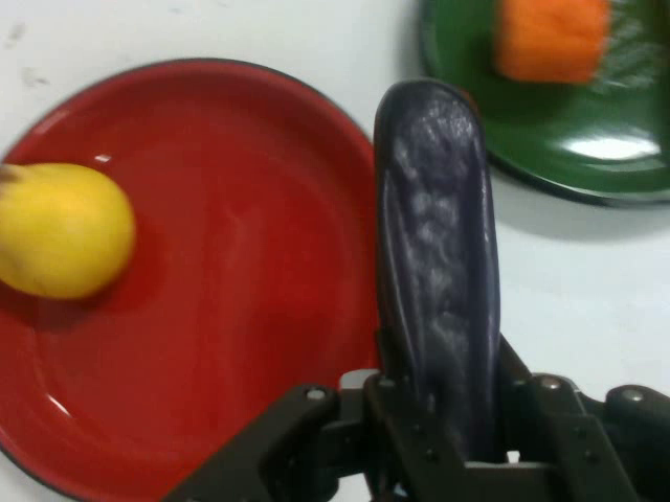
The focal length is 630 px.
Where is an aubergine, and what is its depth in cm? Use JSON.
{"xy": [434, 241], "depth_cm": 16.2}
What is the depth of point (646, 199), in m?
0.33
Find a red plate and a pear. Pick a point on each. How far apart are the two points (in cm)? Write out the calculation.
Red plate: at (252, 263), depth: about 35.3 cm
Pear: at (63, 231), depth: about 30.0 cm
Offset across the image: about 8.3 cm
Depth offset = 35.3 - 30.0 = 5.3 cm
Straight-line distance = sqrt(offset across the image^2 + depth offset^2) = sqrt(8.3^2 + 5.3^2) = 9.8 cm
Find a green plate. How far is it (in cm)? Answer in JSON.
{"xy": [586, 157], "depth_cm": 34.8}
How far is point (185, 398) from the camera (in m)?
0.34
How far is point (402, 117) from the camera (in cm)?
17.0
